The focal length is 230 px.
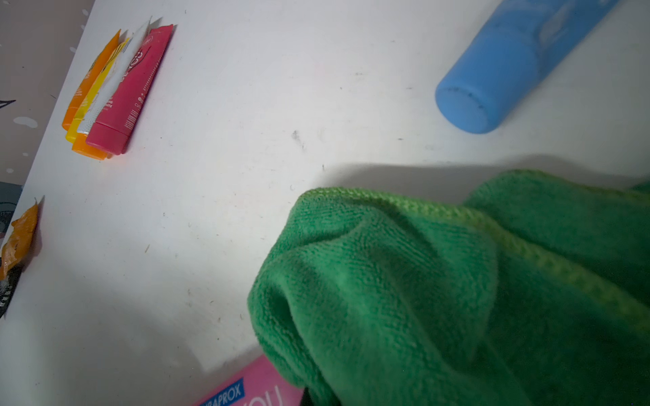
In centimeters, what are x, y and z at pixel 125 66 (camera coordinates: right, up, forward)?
(-22.8, 14.2, 25.7)

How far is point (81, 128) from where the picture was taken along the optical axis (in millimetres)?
242

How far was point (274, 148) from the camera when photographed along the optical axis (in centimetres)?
15.2

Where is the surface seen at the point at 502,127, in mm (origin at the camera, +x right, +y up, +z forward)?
(75, 29, 97)

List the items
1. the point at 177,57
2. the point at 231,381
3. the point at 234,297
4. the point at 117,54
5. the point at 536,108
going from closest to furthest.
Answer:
the point at 536,108 → the point at 231,381 → the point at 234,297 → the point at 177,57 → the point at 117,54

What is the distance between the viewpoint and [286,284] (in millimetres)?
77

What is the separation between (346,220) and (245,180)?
9.9 cm

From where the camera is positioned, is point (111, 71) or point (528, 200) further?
point (111, 71)

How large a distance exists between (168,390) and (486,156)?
228mm

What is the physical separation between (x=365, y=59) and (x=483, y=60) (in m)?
0.07

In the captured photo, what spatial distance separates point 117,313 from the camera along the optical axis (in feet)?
0.64

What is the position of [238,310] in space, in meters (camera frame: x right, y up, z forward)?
(-0.054, -0.062, 0.139)

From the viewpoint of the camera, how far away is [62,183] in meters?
0.32

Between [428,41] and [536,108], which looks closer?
[536,108]

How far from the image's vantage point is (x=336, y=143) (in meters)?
0.13

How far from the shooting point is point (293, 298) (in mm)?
75

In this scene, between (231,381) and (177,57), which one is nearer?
(231,381)

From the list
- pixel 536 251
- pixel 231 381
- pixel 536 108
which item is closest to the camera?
pixel 536 251

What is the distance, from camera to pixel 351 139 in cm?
12.7

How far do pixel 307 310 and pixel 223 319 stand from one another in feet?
0.33

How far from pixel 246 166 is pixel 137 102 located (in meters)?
0.19

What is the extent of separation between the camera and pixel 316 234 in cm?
9.0
